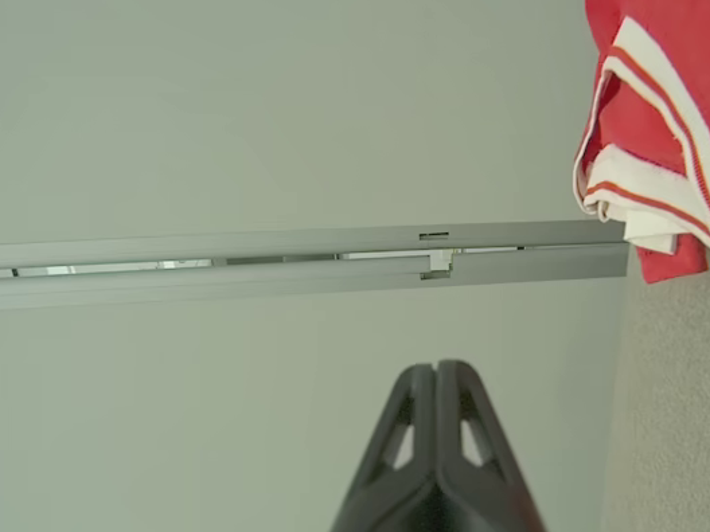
How far back from the lens is the surface at (254,168)? No need to be exact.

478 millimetres

Tell me the distance between the camera and the surface at (141,191). No need to be exact.

486 millimetres

The surface at (370,120) and the surface at (547,374): which one is nearer to the camera?

the surface at (370,120)

